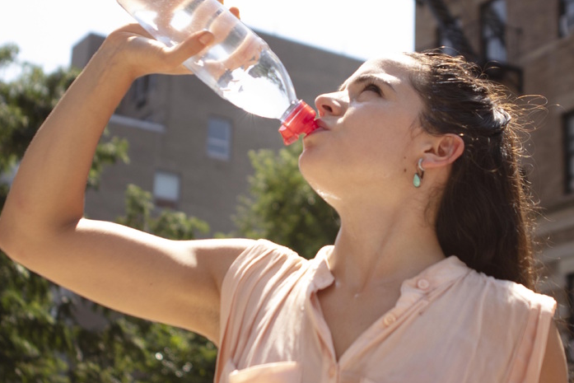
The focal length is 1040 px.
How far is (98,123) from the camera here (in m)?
2.40

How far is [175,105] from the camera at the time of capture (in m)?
47.4

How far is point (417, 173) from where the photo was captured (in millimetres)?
2328

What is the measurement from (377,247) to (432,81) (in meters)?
0.44

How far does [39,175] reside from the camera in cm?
234

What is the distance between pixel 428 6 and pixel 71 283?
975 inches

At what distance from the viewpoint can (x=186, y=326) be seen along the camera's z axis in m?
2.49

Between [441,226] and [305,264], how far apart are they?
32cm

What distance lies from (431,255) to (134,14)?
4.78 feet

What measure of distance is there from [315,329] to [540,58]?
74.3ft

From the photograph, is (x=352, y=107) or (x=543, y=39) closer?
(x=352, y=107)

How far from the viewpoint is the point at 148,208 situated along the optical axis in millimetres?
26221

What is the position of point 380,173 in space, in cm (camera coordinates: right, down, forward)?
(20, -4, 225)

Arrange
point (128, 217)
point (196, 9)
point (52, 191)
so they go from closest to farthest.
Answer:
point (52, 191) → point (196, 9) → point (128, 217)

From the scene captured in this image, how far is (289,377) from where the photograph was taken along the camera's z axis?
6.48ft

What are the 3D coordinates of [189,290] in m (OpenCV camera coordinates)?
(-0.22, 0.23, 2.39)

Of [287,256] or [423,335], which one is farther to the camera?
[287,256]

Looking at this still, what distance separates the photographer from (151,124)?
152 feet

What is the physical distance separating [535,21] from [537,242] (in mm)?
22319

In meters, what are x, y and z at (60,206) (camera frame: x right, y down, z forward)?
(-0.50, 0.03, 2.34)

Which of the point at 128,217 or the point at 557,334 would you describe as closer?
the point at 557,334

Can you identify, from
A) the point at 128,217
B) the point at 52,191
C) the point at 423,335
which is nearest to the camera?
the point at 423,335

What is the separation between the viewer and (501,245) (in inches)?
93.5
